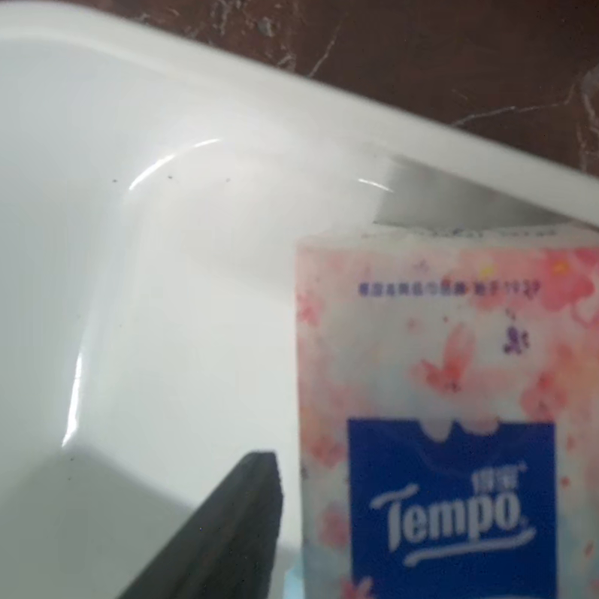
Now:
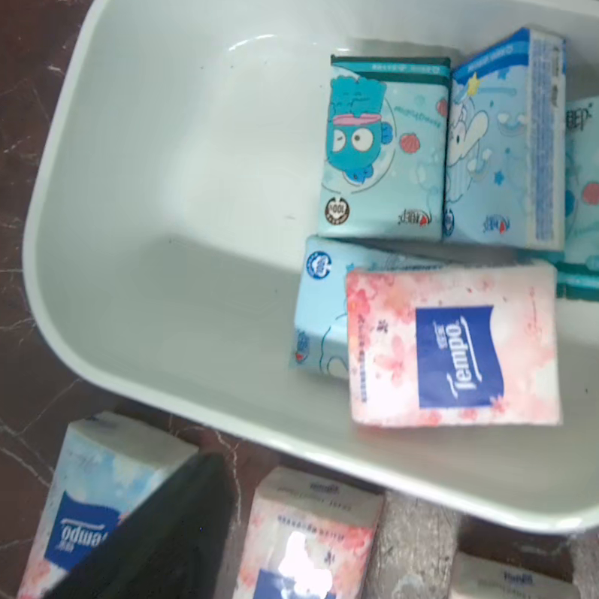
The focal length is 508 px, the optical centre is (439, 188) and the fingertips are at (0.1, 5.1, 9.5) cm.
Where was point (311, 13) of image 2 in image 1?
[301, 125]
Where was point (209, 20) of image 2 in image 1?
[96, 136]
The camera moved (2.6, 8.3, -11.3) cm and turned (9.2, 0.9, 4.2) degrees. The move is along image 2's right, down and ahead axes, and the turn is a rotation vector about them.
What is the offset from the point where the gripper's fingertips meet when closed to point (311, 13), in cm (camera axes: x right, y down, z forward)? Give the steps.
Match in image 1: (301, 125)
Lens distortion: small
With the camera's turn undone = (301, 125) rotated by (-9.2, -0.9, -4.2) degrees = (292, 217)
Disparity in y = 217 - 13 = 204 px
Pixels from centre = 217 - 188 = 29 px
Depth = (focal length * move down - pixels from centre * move ahead) / disparity = (508 * 8.3 - 29 * (-11.3)) / 204 = (4216.4 - (-327.7)) / 204 = 4544.1 / 204 = 22.3 cm
Right of the camera: about -5.6 cm
Down from the camera: about -7.1 cm
From the fingertips = (right, down, depth) - fingertips = (-5.6, -7.1, 22.3) - (0.1, 5.1, 9.5) = (-5.7, -12.2, 12.8) cm
Between the fingers? no
